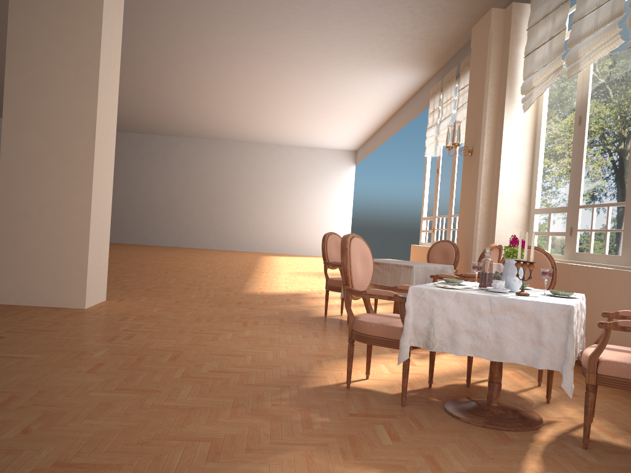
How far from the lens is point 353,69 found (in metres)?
10.3

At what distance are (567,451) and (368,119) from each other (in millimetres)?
12779

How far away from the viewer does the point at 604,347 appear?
250cm

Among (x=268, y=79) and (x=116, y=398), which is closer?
(x=116, y=398)

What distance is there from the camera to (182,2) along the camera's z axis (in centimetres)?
768

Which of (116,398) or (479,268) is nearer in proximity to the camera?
(116,398)

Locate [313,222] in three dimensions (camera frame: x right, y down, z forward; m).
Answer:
(-0.08, -0.78, 20.22)

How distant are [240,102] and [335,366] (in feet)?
35.9

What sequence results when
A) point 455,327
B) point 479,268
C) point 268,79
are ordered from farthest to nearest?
point 268,79
point 479,268
point 455,327

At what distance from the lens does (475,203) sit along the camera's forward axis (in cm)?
596

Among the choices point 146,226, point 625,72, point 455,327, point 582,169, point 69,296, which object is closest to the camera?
point 455,327

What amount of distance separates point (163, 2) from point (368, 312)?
6.22m

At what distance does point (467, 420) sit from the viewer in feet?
9.20

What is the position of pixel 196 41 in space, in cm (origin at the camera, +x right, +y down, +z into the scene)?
(-201, -342, 927)

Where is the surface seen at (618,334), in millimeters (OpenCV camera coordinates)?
(2170, 652, 3915)

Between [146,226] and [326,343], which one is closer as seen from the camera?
[326,343]

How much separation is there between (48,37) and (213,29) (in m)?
3.72

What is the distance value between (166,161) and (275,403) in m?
18.1

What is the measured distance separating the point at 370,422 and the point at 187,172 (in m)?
18.2

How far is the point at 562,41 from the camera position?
4.87m

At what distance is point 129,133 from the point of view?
19680 millimetres

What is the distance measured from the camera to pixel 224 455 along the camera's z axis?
2206 mm

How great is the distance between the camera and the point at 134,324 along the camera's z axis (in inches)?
190
